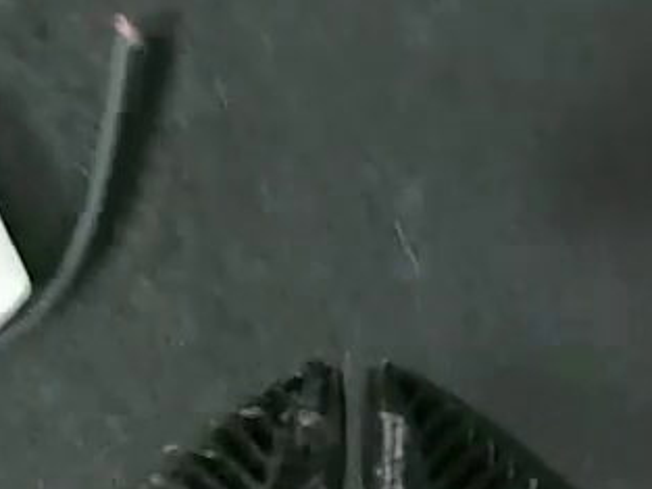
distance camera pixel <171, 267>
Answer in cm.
17.2

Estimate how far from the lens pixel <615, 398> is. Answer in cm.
17.4

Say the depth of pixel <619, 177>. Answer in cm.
15.2

